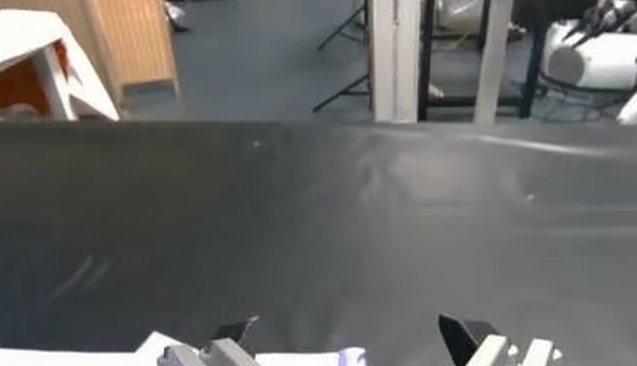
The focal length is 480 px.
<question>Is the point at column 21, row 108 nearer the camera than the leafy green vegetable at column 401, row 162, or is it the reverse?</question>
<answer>I don't see a leafy green vegetable.</answer>
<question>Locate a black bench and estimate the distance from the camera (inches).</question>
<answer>column 444, row 214, 16.3 inches</answer>
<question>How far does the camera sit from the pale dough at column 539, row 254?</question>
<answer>No pale dough in view, so I can't say.</answer>
